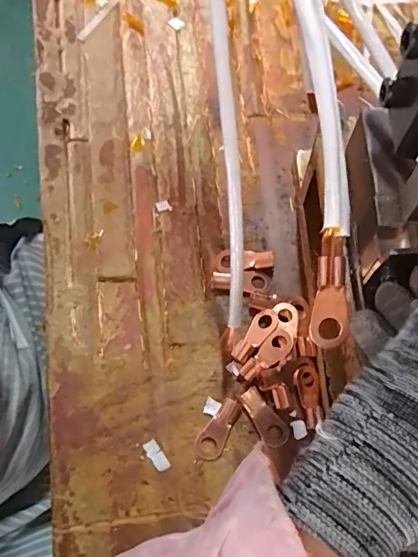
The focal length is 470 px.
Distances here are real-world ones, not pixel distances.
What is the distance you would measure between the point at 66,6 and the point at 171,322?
29.0 centimetres

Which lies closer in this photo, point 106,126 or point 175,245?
point 175,245

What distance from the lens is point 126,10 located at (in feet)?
1.482

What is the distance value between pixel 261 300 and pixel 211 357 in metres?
0.054

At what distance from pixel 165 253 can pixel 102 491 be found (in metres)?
0.171

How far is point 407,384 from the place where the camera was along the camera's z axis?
0.482 ft

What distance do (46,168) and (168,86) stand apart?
119 millimetres

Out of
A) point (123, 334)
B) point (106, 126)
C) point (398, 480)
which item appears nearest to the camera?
point (398, 480)

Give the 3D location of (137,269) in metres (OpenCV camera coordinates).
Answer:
(-0.051, -0.002, 0.349)

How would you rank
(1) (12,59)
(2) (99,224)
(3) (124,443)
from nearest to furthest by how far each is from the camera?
(3) (124,443) → (2) (99,224) → (1) (12,59)

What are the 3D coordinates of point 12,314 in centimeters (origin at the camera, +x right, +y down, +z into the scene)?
(-17.2, 3.6, 42.7)

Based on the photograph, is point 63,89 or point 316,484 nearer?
point 316,484

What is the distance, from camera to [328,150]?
210mm

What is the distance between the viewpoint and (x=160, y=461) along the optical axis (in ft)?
0.943

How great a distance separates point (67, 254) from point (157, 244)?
0.064 m

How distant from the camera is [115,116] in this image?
1.327ft

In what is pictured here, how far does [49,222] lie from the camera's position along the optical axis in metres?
0.361

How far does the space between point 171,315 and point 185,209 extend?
84mm

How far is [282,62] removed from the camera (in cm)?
43.1

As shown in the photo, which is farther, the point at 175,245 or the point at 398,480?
the point at 175,245

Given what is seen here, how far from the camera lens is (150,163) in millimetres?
387

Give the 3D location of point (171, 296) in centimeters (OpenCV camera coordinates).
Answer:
(-2.6, 1.6, 34.0)

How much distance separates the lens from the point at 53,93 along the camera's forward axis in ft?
1.346
